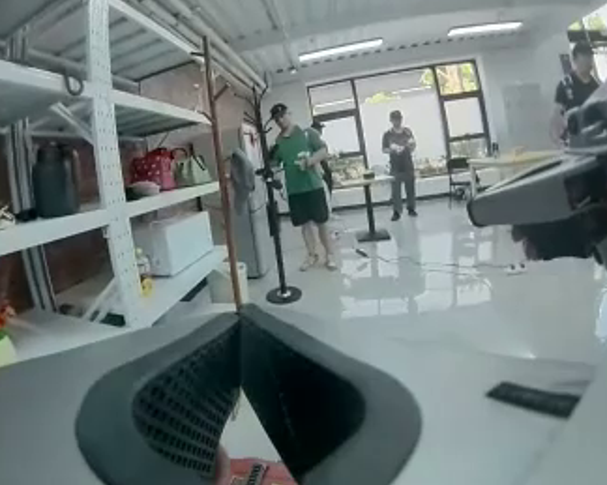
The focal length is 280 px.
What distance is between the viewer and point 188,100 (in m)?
2.444

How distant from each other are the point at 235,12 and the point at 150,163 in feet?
7.995

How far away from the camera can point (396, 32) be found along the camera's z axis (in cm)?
390.3

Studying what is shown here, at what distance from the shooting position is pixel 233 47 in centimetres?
310.9

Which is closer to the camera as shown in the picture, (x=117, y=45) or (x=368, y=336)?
(x=117, y=45)

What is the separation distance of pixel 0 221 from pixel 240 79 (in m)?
4.121

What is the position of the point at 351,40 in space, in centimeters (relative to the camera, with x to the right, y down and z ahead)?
(90.9, -311.4, 381.3)

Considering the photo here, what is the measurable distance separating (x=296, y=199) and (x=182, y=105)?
1.470m

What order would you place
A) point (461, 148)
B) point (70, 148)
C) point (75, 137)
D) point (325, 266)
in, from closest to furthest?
1. point (70, 148)
2. point (75, 137)
3. point (325, 266)
4. point (461, 148)

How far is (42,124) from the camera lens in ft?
2.770

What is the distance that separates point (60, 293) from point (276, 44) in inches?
141.94

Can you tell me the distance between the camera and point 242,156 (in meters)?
1.135

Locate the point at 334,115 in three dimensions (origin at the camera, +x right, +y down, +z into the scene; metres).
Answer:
(0.672, -2.409, 5.147)

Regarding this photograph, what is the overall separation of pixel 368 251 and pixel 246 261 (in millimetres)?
1371

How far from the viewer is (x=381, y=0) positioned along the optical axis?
2719 mm

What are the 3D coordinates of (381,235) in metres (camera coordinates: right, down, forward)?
(0.977, -0.079, 3.651)

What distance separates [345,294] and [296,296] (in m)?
0.386

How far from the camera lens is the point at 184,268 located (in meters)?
1.415

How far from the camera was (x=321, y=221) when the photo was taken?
2.786m

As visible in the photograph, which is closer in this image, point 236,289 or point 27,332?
point 27,332

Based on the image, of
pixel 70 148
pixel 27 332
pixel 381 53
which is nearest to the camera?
pixel 70 148

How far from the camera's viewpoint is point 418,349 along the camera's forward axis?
1610 millimetres

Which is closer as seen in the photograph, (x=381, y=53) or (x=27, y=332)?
(x=27, y=332)
